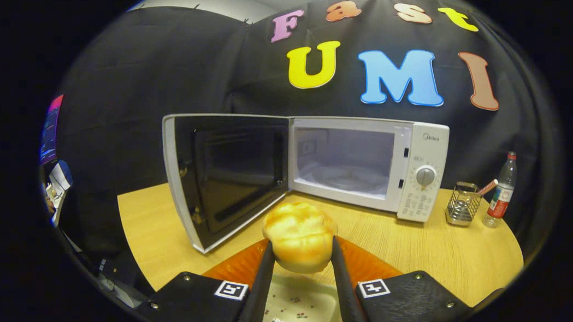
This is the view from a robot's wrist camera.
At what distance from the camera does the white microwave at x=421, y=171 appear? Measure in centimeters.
It's about 27.3 centimeters away.
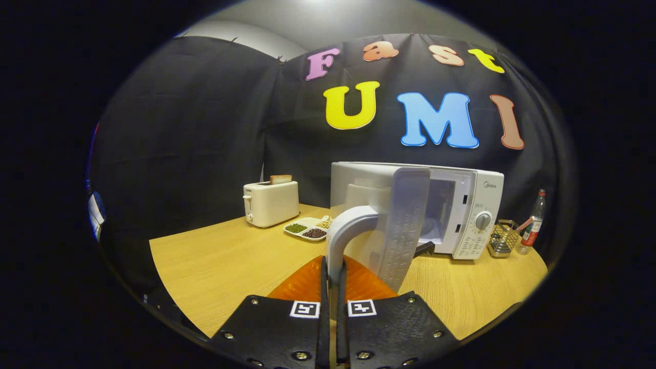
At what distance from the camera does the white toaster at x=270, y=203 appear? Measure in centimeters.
It's about 54.9 centimeters away.
